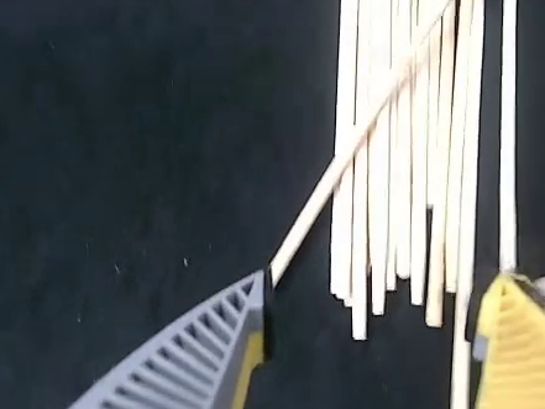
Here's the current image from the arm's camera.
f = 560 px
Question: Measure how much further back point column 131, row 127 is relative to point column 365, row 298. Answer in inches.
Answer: 1.8 inches, approximately.

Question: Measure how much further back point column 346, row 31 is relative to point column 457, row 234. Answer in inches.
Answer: 1.6 inches, approximately.

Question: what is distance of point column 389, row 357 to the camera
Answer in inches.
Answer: That's 8.5 inches.

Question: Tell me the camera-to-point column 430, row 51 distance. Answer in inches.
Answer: I'd say 9.5 inches.

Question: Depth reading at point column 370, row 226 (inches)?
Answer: 8.9 inches from the camera.

